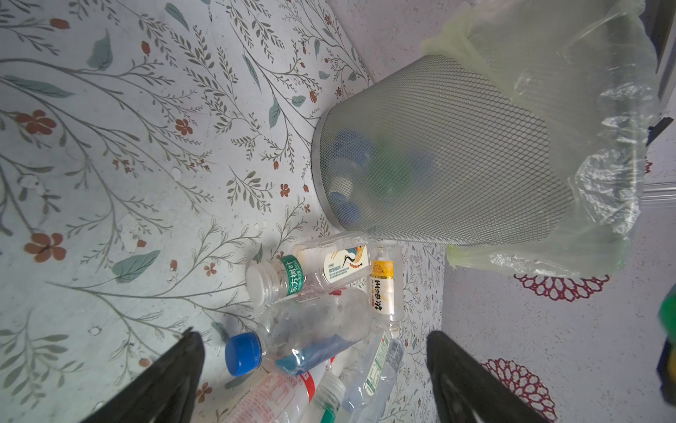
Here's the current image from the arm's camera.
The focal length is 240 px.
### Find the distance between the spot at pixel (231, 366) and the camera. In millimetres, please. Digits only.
210

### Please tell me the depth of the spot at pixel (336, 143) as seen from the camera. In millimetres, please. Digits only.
320

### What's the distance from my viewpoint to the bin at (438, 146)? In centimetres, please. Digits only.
23

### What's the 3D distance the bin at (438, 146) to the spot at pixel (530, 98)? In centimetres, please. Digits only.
7

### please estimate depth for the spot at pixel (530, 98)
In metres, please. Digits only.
0.16

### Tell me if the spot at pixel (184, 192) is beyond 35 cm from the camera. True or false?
False

